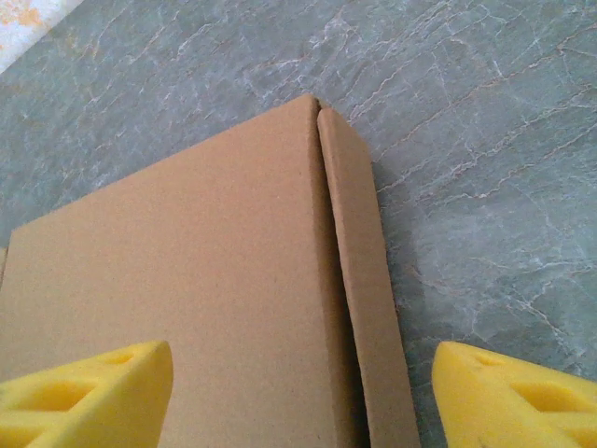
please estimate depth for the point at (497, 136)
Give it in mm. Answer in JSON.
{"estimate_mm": 170}

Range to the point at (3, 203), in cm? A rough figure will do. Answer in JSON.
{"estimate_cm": 42}

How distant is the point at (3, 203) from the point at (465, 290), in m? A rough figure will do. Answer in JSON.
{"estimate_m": 0.49}

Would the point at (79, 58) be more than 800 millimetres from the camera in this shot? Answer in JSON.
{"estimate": false}

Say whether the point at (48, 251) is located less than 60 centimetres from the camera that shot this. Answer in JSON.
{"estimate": true}

